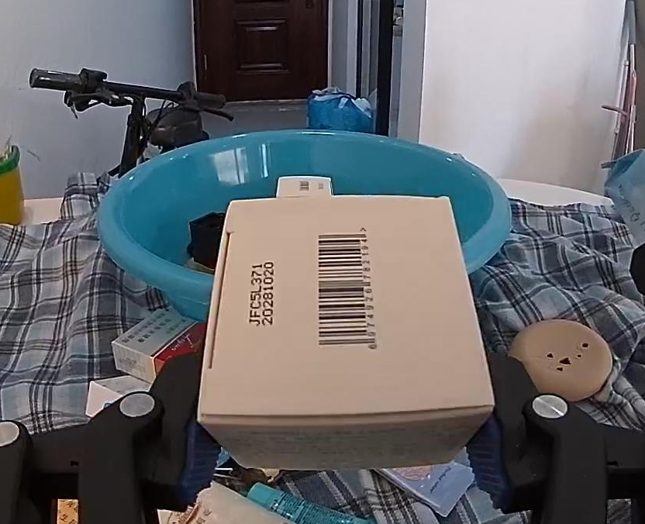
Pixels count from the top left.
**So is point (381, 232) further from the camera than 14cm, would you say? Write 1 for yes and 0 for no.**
0

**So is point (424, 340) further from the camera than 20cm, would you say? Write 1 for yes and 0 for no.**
0

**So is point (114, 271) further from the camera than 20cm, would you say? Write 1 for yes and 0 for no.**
1

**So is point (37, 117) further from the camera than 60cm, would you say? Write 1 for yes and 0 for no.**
1

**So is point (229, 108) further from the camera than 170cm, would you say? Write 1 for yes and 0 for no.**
1

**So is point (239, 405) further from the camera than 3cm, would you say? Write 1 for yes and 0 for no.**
1

